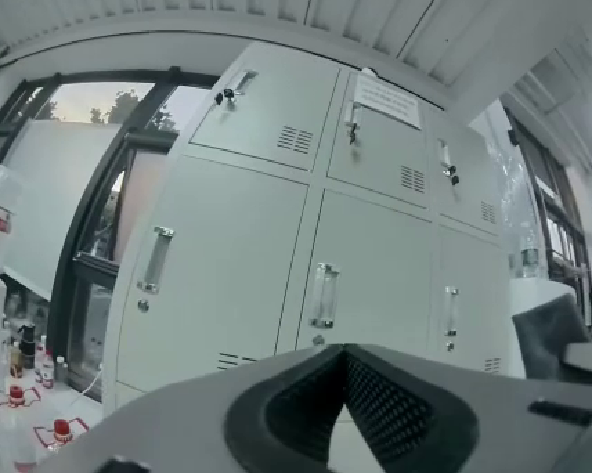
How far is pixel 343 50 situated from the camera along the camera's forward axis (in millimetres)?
1121

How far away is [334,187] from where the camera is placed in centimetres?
40.8

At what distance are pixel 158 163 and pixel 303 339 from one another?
142.0 centimetres

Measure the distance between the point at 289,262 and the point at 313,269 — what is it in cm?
4.2

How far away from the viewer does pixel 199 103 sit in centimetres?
138.6

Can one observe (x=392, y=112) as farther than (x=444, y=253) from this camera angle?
Yes

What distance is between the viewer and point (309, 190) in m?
0.40

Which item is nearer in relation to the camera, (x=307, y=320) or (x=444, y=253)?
(x=307, y=320)

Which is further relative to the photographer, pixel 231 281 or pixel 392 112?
pixel 392 112

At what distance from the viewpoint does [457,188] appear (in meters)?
0.46

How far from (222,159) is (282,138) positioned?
0.13 metres

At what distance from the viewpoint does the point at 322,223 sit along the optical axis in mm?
384

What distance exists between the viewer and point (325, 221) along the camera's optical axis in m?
0.39

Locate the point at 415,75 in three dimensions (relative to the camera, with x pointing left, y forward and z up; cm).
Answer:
(-83.1, 115.8, 122.8)

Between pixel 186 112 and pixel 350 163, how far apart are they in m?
1.50

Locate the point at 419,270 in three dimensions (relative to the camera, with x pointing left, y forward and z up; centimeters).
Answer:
(-25.4, 37.8, -7.2)

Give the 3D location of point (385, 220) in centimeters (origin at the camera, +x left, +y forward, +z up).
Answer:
(-18.3, 40.1, 3.4)

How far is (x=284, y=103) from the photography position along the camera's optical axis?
461 millimetres

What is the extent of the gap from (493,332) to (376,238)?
414 mm

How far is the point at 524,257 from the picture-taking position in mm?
454

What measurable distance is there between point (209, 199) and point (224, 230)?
0.07m
